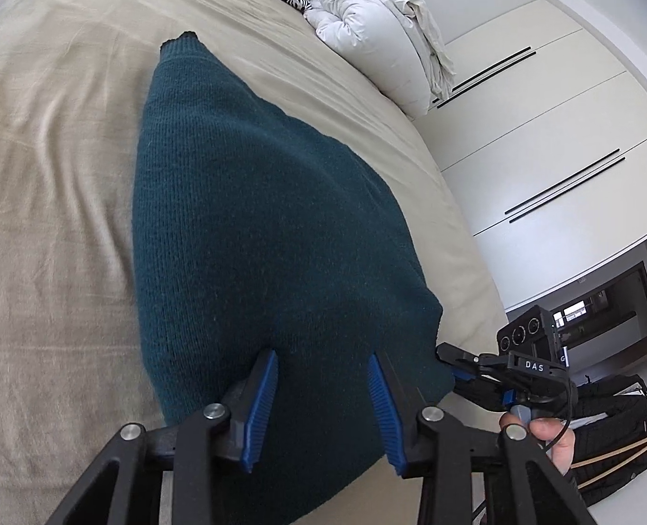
(1) what depth is the point at (322, 325) at
Solution: 130 millimeters
(2) what depth is the point at (511, 429) at
Solution: 60 millimeters
(3) what depth is the point at (84, 235) at
Solution: 88 millimeters
(4) what depth is the point at (207, 263) at
Solution: 99 millimeters
(5) what depth is the point at (265, 65) at
Solution: 312 millimeters
(6) what depth is the point at (235, 325) at
Solution: 101 millimeters
(7) What's the distance to the point at (476, 108) from the camera position?
Solution: 1432 millimeters
